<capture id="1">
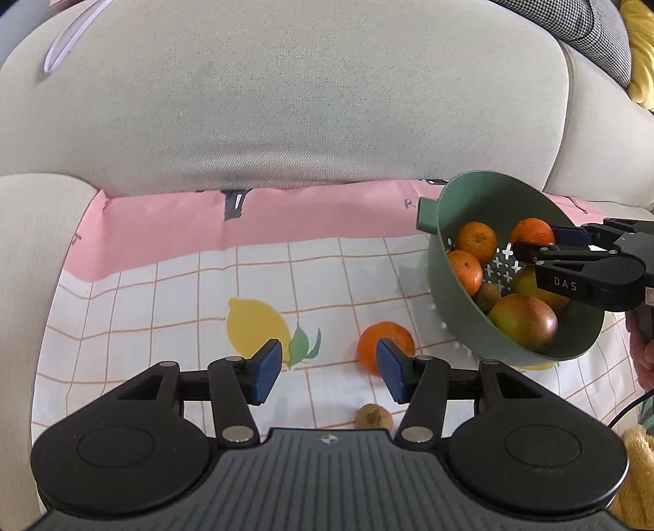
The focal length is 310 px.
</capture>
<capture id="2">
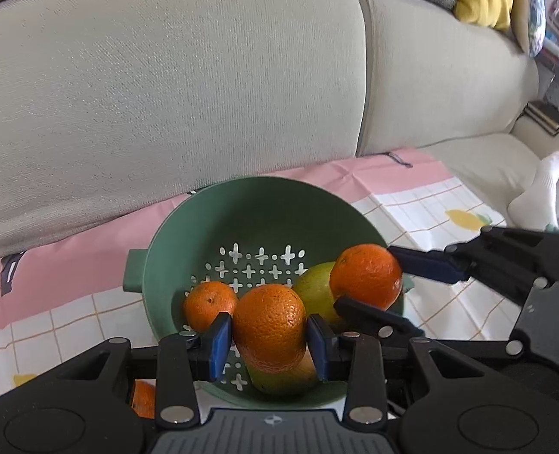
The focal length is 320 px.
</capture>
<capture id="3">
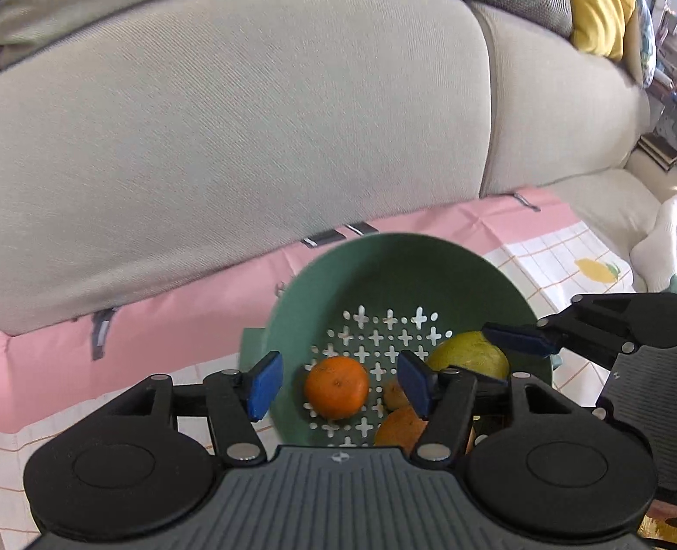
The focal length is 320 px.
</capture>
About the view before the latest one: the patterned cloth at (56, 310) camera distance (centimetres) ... 24.8
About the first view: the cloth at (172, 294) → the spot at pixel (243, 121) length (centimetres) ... 20.7
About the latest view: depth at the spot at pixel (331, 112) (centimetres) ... 30.3
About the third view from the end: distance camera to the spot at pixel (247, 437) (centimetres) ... 6.0
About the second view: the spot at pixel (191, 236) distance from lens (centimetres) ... 27.4
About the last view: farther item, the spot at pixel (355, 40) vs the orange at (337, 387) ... spot at pixel (355, 40)
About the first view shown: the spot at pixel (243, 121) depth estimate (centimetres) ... 31.1
